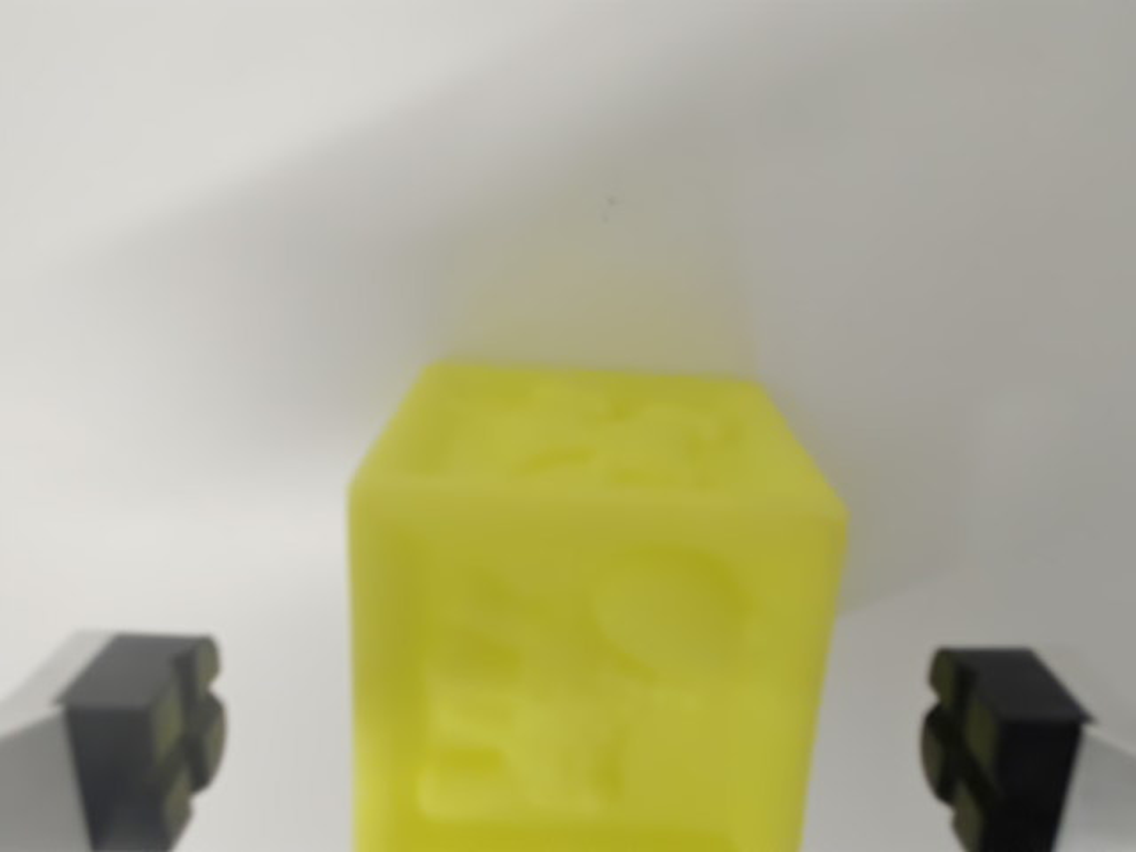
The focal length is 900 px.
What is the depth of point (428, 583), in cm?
9.5
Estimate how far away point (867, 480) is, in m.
0.15
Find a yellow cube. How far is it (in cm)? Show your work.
Position in the image: (597, 554)
Endpoints: (354, 607), (833, 607)
Size in pixels = 833 - 354 = 479 px
Actual size: about 5.0 cm
Depth = focal length * actual size / size in pixels = 900 * 5.0 / 479 = 9.4 cm
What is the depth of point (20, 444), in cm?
14.6
